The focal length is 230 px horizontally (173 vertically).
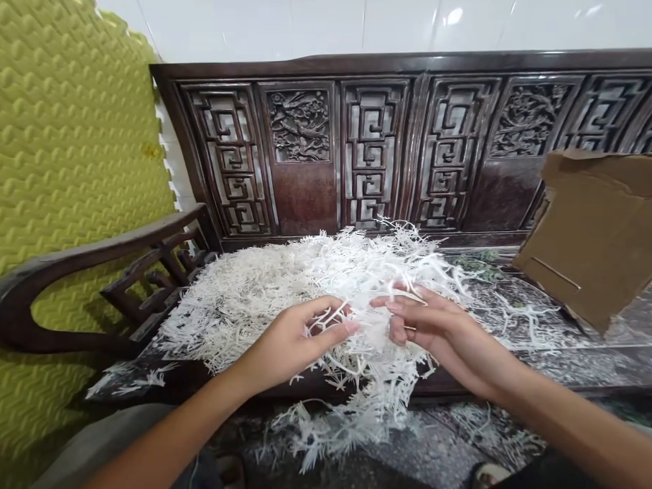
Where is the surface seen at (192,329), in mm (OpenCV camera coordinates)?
(-273, 231, 457)

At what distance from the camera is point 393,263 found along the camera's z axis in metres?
0.578

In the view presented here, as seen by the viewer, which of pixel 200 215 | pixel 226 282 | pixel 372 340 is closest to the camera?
pixel 372 340

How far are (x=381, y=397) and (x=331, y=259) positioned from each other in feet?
1.237

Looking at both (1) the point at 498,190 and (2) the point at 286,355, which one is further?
(1) the point at 498,190

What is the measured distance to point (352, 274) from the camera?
0.528m

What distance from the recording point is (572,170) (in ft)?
1.475

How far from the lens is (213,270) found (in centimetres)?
61.9

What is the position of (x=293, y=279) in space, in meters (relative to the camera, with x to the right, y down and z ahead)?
(-0.080, 0.114, 0.551)

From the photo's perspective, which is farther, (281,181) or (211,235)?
(211,235)

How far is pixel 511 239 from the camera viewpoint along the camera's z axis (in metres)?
0.763

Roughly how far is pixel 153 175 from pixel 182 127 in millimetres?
178

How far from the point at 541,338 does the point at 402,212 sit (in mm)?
488

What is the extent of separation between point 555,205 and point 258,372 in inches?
28.22

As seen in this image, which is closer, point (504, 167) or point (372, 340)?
point (372, 340)

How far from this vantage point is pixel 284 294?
20.29 inches

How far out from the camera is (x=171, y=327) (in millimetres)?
458

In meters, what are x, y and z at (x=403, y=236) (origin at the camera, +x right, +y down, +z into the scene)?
(0.234, -0.033, 0.678)

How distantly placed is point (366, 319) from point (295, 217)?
51.7 centimetres

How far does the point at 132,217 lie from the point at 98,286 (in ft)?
0.704

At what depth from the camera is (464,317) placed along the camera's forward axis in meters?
0.197

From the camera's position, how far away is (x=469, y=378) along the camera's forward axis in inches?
7.66

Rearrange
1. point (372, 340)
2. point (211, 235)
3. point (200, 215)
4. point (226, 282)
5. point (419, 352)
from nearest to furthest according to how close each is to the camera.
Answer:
1. point (372, 340)
2. point (419, 352)
3. point (226, 282)
4. point (200, 215)
5. point (211, 235)
